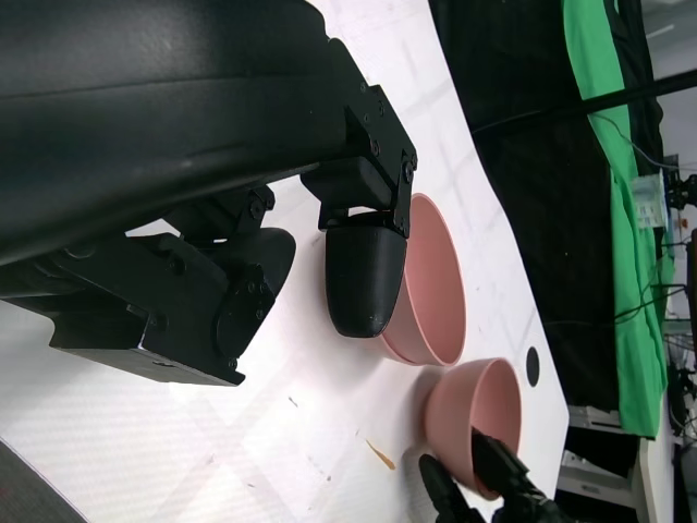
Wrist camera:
Judge whether the point at (125, 309) lies more than 5 cm away from the camera. True or false?
Answer:
true
Depth to the point at (674, 144), please.
Answer:
168.6 cm
What's the camera depth reading for the point at (398, 405)?
Answer:
36.3 cm
what's the real distance the point at (398, 405) to the point at (442, 254)
Answer:
13.3 cm
From where this photo was taken, how far away is the point at (442, 254)?
Answer:
35.1 cm
Find the distance between the point at (432, 324) and the camera.
Answer:
34.2 cm
How much distance separates the camera from the point at (203, 155)?
Answer:
6.5 cm
